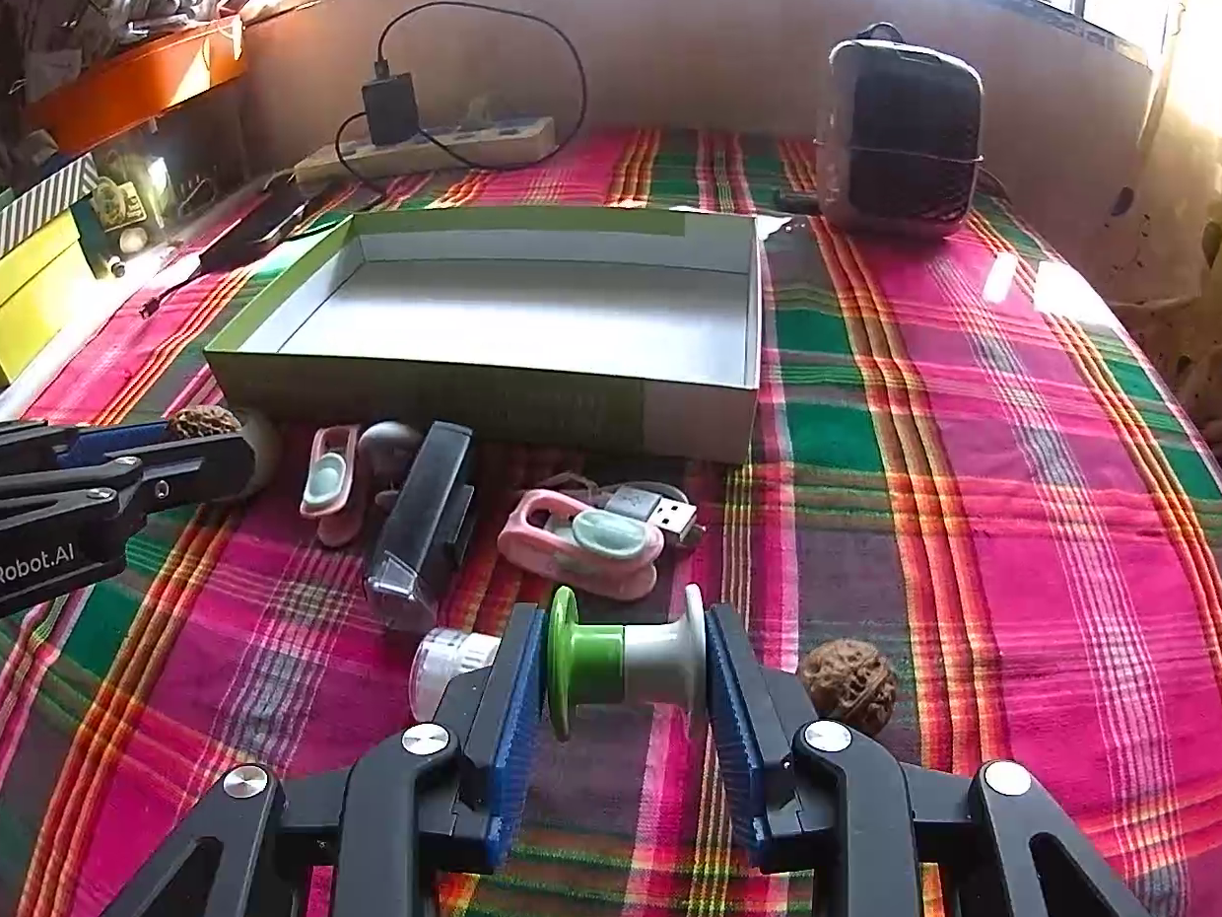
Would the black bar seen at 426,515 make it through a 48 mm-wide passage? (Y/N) Y
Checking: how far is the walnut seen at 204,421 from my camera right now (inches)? 6.3 in
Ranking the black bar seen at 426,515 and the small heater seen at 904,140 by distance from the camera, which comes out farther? The small heater
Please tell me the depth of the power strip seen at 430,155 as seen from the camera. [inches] 18.7 in
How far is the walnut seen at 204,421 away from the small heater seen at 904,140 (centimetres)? 39.1 cm
